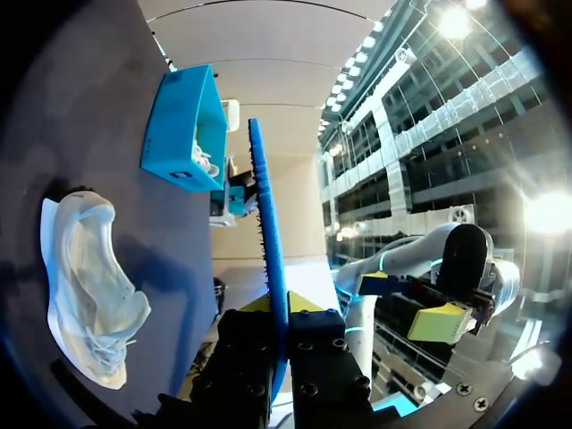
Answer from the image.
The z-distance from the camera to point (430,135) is 319.1 cm.
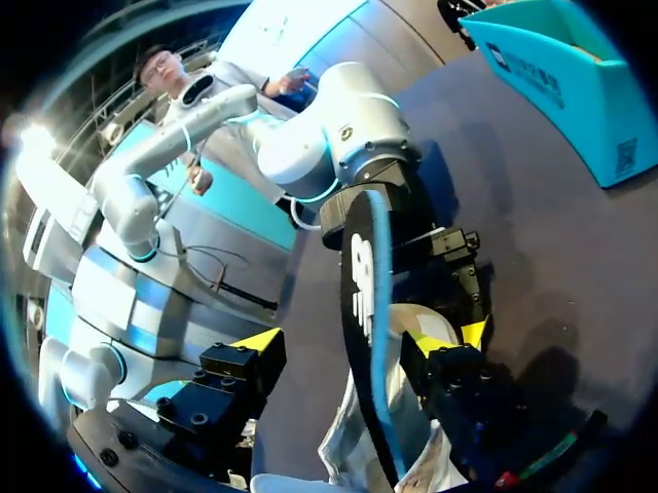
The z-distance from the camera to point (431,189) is 29.0 cm.
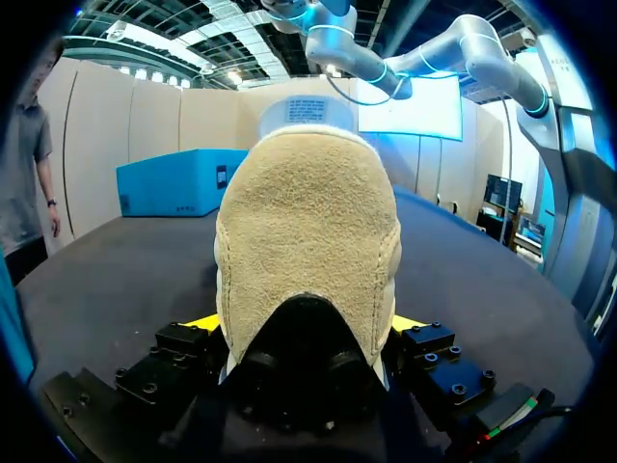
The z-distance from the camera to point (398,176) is 200.3 cm.
